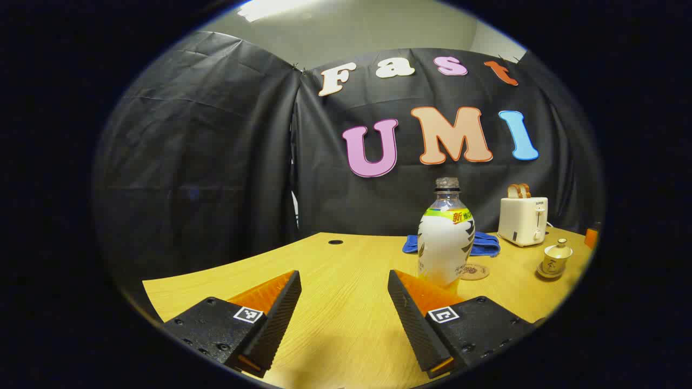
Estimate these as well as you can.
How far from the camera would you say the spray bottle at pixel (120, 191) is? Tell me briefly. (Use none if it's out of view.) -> none
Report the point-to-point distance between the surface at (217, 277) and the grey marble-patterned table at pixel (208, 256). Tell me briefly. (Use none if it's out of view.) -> none
